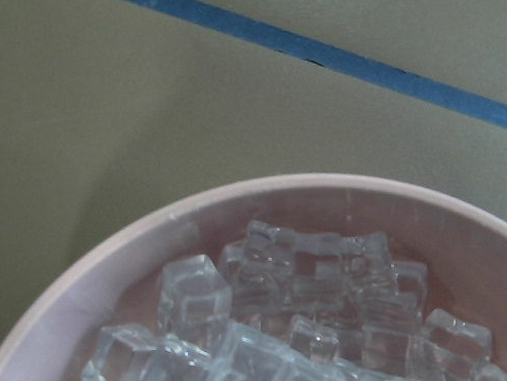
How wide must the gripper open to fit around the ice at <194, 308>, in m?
0.027 meters.
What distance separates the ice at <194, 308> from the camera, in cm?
17.8 centimeters.
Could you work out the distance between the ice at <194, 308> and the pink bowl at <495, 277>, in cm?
10.3 centimeters.
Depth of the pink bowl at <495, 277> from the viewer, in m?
0.152 meters.
